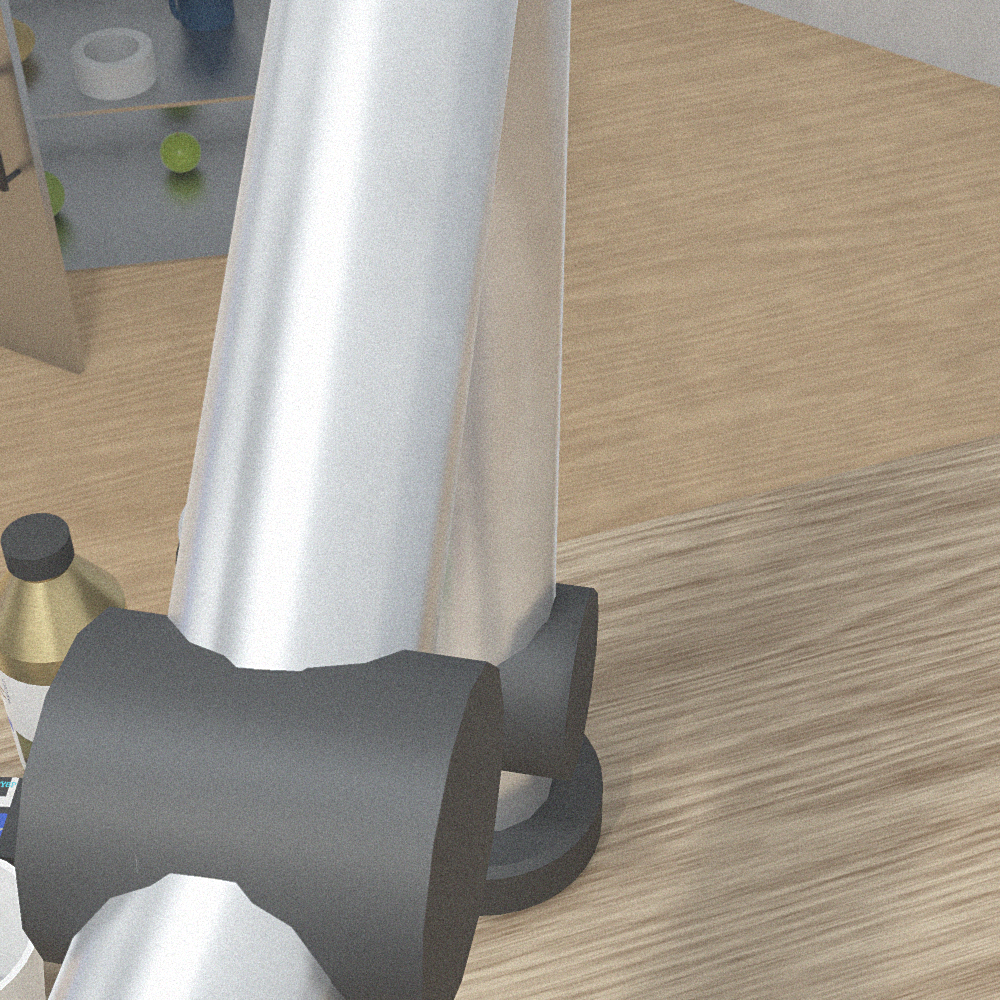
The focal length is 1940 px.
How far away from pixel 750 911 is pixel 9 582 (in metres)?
0.36

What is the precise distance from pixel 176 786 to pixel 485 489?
345 mm

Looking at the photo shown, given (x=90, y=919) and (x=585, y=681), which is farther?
(x=585, y=681)

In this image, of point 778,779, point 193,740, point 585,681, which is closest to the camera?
point 193,740

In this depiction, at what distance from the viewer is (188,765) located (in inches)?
16.50

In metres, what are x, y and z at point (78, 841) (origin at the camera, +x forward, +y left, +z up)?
(0.421, 0.091, -0.074)

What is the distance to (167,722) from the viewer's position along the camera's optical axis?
423 millimetres

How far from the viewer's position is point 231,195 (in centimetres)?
294.3

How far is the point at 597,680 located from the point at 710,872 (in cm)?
12.9

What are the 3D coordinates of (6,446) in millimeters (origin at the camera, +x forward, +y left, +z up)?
(2536, 645, 70)

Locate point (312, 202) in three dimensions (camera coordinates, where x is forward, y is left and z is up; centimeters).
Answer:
(46.7, 4.5, 7.2)

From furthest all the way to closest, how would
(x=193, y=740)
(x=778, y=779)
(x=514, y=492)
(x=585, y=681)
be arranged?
1. (x=778, y=779)
2. (x=585, y=681)
3. (x=514, y=492)
4. (x=193, y=740)

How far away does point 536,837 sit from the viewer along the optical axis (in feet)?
2.86

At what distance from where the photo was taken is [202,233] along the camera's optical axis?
2.87m

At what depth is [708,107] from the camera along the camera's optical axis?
3.11 m

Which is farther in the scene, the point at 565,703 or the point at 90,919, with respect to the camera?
the point at 565,703

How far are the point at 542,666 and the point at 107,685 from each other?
15.29 inches

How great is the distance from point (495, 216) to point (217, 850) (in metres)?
0.32

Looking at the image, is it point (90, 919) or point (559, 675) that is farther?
point (559, 675)

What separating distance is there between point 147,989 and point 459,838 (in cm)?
7.7

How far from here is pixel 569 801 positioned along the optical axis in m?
0.89

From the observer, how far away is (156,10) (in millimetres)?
2841

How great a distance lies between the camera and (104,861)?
42.0 centimetres
